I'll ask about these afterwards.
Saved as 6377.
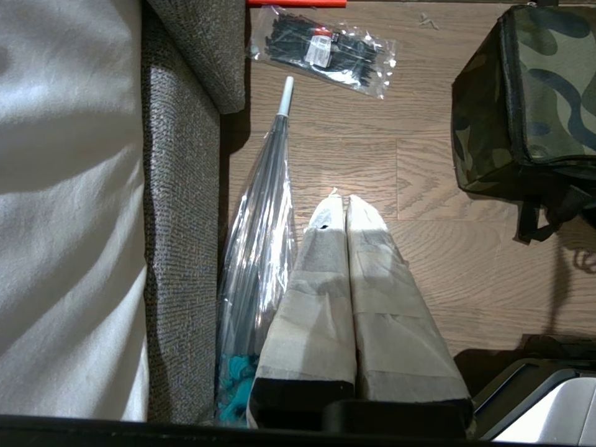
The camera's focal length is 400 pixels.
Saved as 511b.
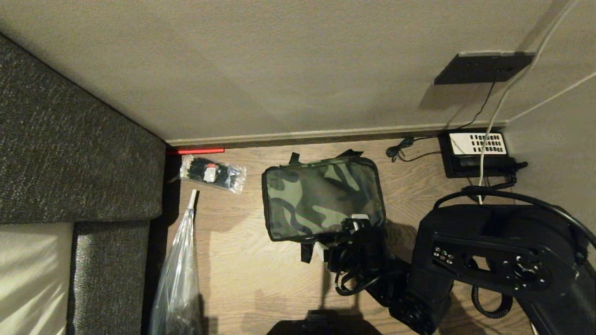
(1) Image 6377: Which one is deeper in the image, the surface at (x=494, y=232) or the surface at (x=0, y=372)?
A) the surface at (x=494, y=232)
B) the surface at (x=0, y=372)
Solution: A
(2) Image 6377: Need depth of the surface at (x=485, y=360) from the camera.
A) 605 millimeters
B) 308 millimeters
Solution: A
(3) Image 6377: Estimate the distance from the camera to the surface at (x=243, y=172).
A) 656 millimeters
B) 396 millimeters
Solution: A
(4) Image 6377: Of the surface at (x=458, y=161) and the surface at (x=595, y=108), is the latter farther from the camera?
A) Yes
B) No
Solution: B
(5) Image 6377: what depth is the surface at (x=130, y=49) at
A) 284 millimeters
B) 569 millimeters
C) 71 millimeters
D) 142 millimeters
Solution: A
